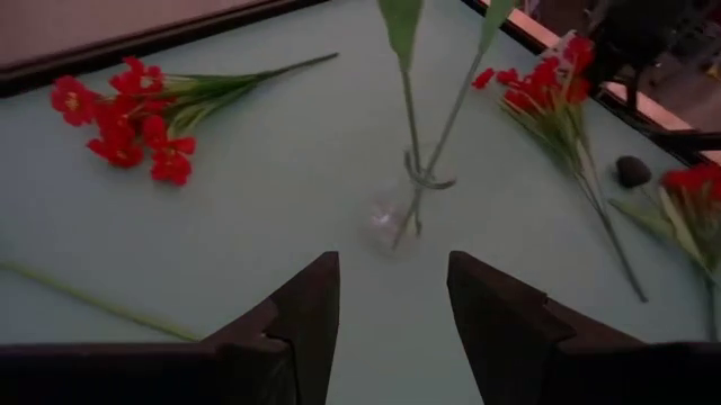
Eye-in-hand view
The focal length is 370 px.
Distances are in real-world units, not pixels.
Q: distance between point (270, 169) and point (488, 299)?
Answer: 310 millimetres
How much distance separates the camera from point (229, 300)?
Answer: 283 millimetres
how far away is point (642, 70) from the camera in this shot
Answer: 531 millimetres
Please report how much more distance separates the camera from point (662, 36) than from point (270, 169).
Answer: 111 millimetres
What's the depth of point (488, 299) in this frame?
Answer: 79 millimetres
Okay, point (302, 205) versus point (343, 51): which one's closer to the camera?
Answer: Point (302, 205)
Let me check the distance from point (229, 300) to point (662, 36).
Answer: 606 millimetres
